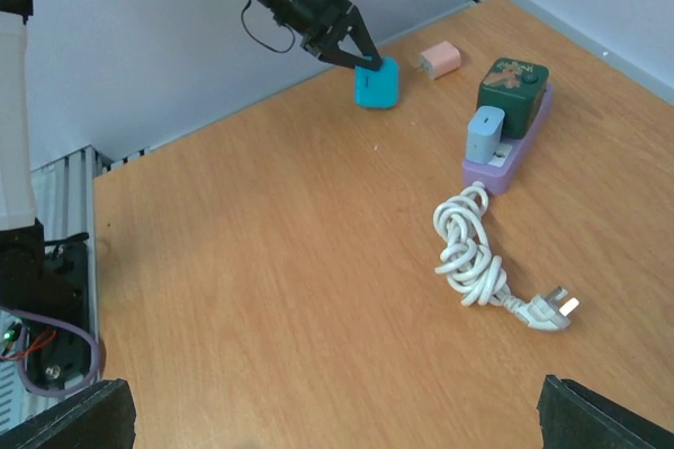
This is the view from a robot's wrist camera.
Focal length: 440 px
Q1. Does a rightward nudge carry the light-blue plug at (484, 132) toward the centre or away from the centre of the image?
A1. away from the centre

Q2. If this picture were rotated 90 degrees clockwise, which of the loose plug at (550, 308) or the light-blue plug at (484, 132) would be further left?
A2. the loose plug

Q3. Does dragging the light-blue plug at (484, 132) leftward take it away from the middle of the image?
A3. no

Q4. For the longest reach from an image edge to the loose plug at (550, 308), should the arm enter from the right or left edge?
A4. left

